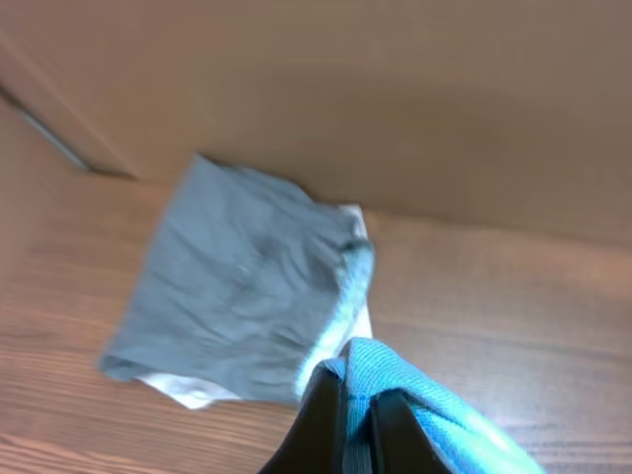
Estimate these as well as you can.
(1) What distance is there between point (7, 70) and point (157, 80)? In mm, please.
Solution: 187 mm
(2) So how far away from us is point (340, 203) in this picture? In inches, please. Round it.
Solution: 25 in
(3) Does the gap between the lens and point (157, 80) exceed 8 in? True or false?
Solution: True
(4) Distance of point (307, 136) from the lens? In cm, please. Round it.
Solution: 50 cm
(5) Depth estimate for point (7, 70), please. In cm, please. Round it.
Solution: 52 cm
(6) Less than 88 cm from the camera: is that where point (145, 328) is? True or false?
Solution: True
